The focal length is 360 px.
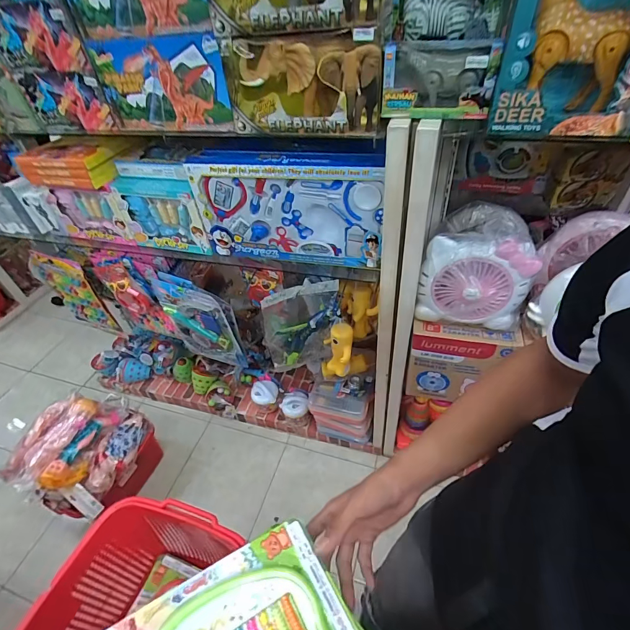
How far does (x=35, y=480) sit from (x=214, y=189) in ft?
3.614

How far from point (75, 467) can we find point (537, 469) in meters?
1.388

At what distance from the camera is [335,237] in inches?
36.59

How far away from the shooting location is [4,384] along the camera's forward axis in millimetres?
1888

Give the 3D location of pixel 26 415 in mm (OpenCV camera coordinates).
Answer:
(-1432, 501, 1791)

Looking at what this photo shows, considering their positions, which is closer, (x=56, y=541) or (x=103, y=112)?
(x=103, y=112)

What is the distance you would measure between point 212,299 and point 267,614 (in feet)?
3.007

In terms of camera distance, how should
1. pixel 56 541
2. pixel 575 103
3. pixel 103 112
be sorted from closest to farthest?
1. pixel 575 103
2. pixel 103 112
3. pixel 56 541

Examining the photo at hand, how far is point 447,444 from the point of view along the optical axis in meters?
0.446

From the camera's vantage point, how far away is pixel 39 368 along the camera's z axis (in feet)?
6.410

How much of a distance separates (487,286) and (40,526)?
1.815 m

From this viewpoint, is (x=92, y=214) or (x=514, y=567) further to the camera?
(x=92, y=214)

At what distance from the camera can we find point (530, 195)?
1.088 metres

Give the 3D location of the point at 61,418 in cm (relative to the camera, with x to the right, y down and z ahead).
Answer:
(-90.1, 36.7, 128.2)

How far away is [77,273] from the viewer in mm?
1304

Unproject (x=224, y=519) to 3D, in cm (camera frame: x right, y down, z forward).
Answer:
(-33.6, 75.6, 133.3)

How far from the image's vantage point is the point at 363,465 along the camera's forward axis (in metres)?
1.482

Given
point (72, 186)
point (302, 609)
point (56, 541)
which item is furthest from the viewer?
point (56, 541)

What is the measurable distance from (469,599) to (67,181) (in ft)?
4.070

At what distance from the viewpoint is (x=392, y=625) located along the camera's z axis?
27.38 inches

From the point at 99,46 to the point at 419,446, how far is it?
0.958 meters

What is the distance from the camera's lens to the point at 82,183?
3.239 ft

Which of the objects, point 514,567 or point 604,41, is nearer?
point 514,567
